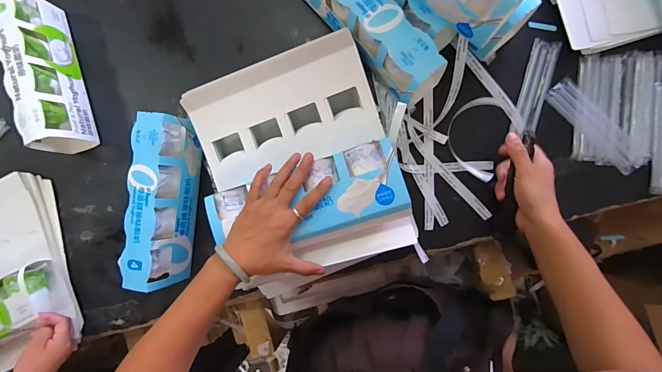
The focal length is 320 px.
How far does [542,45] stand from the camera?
47.4 centimetres

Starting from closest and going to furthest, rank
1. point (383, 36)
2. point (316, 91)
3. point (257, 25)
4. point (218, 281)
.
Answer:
point (218, 281), point (383, 36), point (316, 91), point (257, 25)

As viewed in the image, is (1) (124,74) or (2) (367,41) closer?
(2) (367,41)

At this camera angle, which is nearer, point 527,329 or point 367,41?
point 367,41

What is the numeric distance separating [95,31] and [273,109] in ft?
1.36

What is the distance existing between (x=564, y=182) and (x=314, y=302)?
1.563ft

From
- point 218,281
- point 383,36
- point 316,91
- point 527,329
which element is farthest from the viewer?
point 527,329

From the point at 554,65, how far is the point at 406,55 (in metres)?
0.24

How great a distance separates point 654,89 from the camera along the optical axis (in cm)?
44.6

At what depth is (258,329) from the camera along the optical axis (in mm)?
601

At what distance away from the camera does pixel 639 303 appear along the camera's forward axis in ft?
1.89

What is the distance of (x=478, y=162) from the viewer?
0.49m

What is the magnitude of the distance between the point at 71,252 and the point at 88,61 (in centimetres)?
36.6

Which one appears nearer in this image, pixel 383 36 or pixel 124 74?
pixel 383 36

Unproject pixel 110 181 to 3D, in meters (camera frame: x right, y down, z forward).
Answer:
(-0.416, -0.008, 0.599)

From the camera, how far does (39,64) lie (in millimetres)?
534

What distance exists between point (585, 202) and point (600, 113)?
0.13 metres

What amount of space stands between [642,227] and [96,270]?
1.00 meters

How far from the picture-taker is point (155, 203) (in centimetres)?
47.8

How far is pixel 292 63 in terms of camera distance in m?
0.46

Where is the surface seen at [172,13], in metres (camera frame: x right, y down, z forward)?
(-0.286, -0.312, 0.575)

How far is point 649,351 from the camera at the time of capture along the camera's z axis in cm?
33.0

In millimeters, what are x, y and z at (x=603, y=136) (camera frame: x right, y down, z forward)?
(394, -71, 460)
